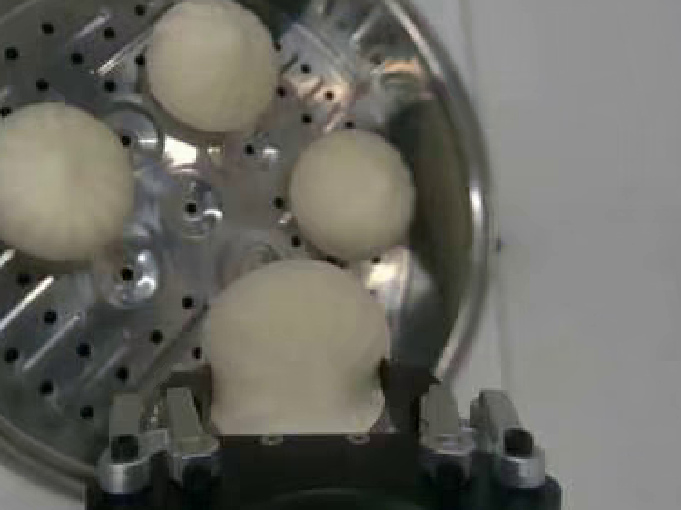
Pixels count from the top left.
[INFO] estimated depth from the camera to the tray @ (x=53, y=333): 282 mm
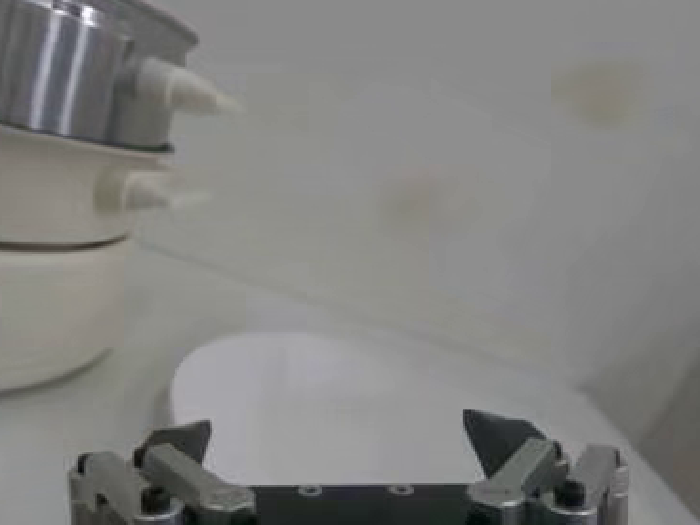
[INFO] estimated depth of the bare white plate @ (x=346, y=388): 486 mm
